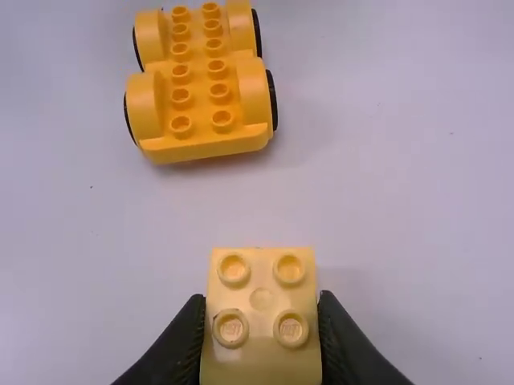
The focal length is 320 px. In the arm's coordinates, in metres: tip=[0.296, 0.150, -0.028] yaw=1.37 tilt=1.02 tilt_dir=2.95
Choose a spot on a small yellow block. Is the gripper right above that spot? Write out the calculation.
Small yellow block: at (261, 356)
Going straight down, the gripper lands at: (260, 311)
Error right in the image: about 0.000 m
Error up in the image: about -0.013 m
Image right, in the arm's axes = (cos(yaw), sin(yaw)) = (cos(1.37), sin(1.37)) = (0.199, 0.980)
Image up, in the arm's axes = (-sin(yaw), cos(yaw)) = (-0.980, 0.199)
Move = error right * image right + error up * image up = 0.000 * (0.199, 0.980) + (-0.013) * (-0.980, 0.199) = (0.013, -0.003) m
Target = tip + move = (0.296, 0.150) + (0.013, -0.003) = (0.309, 0.147) m
Distance to move = sqrt(0.013^2 + (-0.003)^2) = 0.013 m
Lined up (within 0.02 m)? 0.013 < 0.02, so yes
